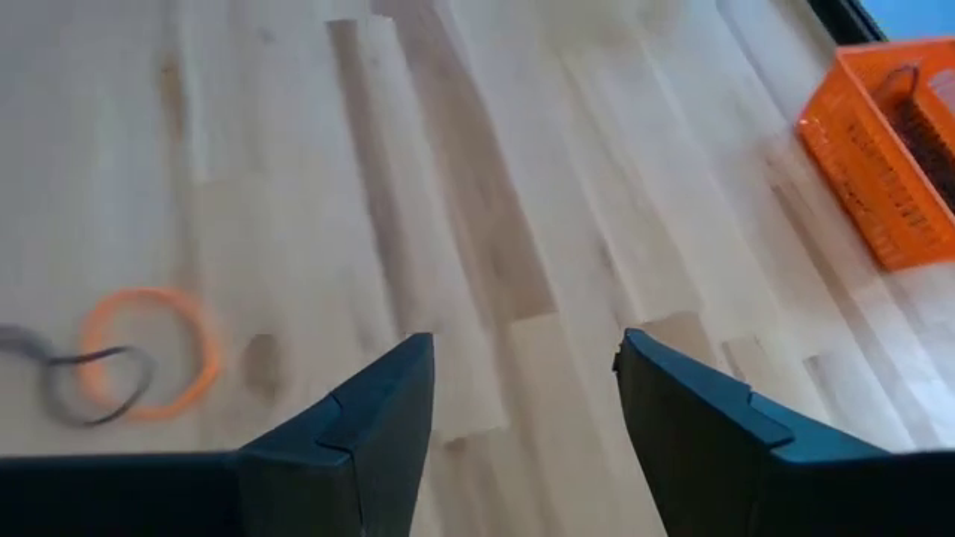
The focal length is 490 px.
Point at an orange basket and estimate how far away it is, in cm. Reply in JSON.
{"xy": [876, 121], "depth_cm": 29.1}
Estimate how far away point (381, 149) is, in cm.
28.9
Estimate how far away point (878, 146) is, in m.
0.295
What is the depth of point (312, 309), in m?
0.245
